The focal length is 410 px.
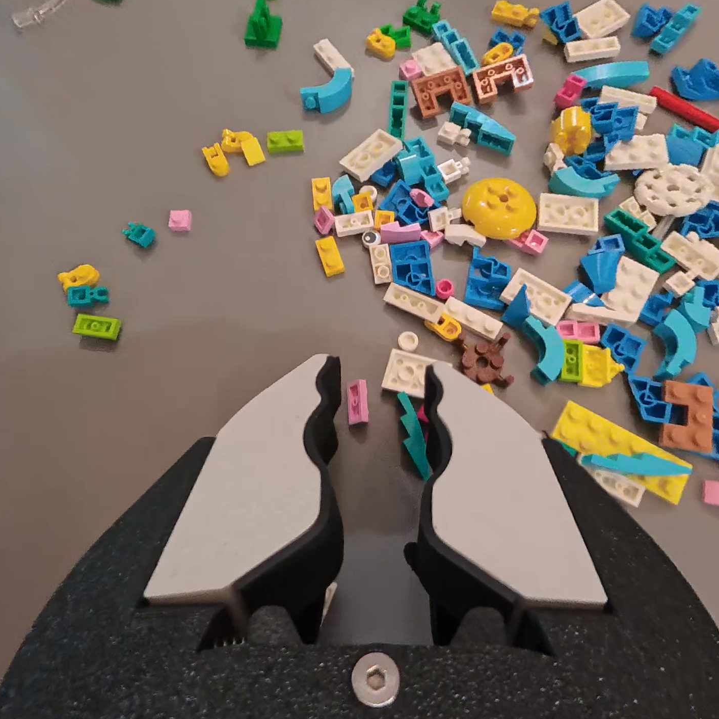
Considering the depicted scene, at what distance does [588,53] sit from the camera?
0.201 metres

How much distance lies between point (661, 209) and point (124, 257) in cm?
22.7

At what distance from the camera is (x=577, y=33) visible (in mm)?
204

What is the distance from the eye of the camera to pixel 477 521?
0.231 ft

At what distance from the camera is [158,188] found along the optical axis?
0.651 feet

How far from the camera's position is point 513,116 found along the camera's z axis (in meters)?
0.199

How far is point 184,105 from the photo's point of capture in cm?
21.3

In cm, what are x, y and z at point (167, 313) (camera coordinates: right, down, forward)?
(-7.9, -1.7, 17.8)

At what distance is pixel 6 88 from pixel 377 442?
0.819 ft

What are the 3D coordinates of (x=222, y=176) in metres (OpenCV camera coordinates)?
(-0.061, -0.081, 0.198)

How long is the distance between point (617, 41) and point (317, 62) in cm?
14.2

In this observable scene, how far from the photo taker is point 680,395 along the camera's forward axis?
0.141 metres

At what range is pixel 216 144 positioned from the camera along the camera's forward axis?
0.198m

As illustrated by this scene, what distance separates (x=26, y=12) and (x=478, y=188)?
0.816 feet

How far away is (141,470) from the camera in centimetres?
15.7

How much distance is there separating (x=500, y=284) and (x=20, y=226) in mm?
210

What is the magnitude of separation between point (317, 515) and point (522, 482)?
4.1 centimetres

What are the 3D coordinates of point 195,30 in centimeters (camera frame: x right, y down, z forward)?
(-8.1, -16.2, 22.8)
